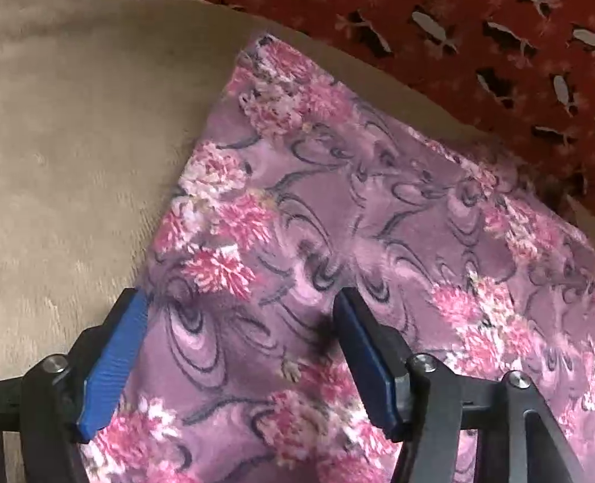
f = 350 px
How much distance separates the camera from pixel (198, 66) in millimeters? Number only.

169

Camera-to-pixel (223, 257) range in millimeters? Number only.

123

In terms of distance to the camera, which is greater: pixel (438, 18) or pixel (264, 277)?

pixel (438, 18)

